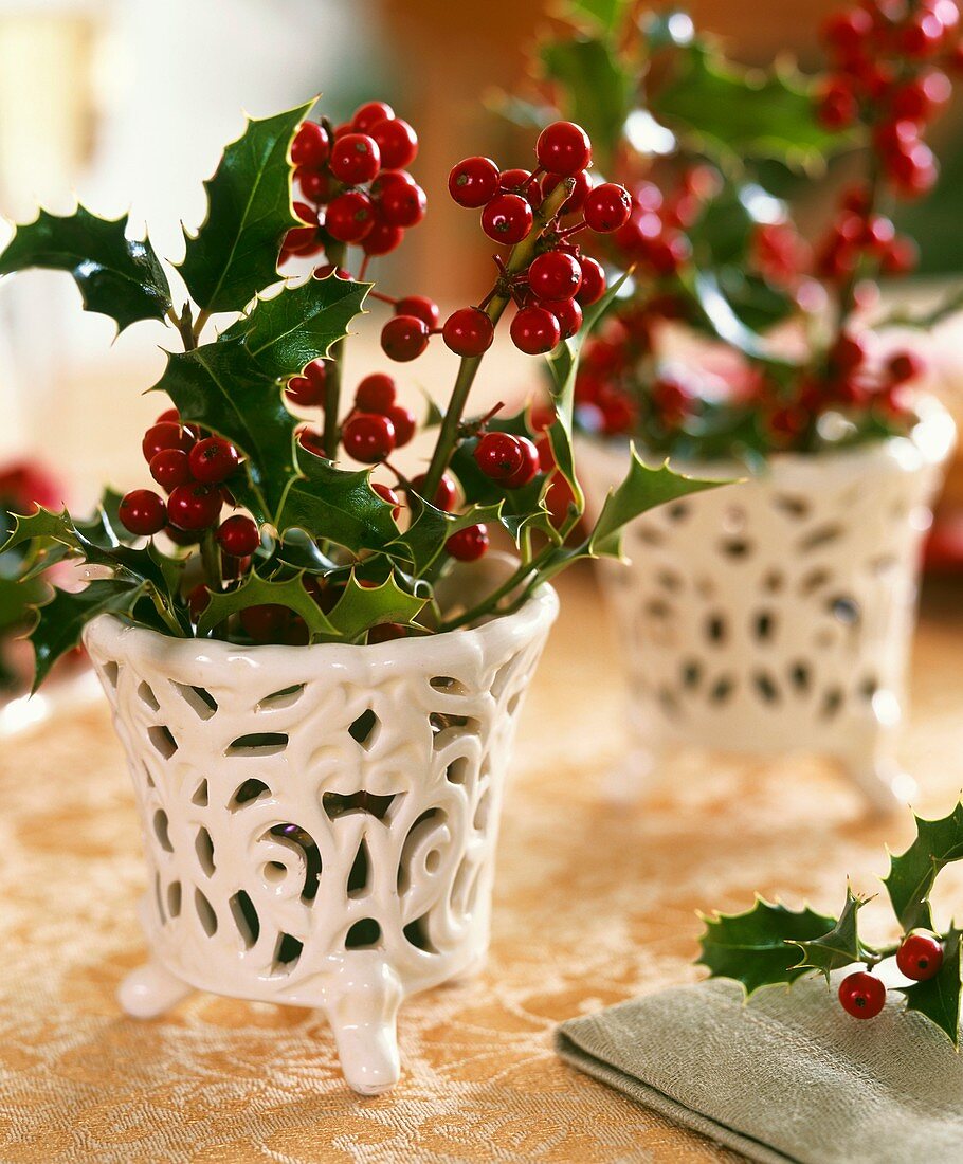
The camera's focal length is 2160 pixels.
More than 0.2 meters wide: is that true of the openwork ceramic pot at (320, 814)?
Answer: Nope
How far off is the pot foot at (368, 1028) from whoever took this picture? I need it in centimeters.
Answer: ~43.7 centimeters
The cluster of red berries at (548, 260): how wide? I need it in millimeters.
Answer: ~35 millimeters
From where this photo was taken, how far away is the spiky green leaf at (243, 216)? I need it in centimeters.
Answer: ~40.8 centimeters
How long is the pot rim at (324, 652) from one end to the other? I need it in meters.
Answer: ~0.090 meters
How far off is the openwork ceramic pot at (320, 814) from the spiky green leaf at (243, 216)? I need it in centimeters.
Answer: ~11.7 centimeters
